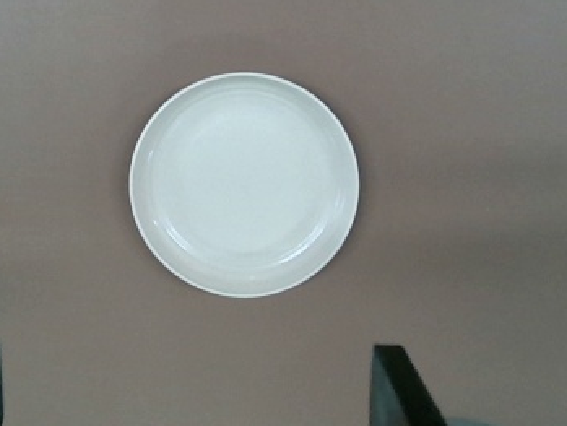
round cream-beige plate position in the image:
246,184
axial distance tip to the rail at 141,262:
rail not visible
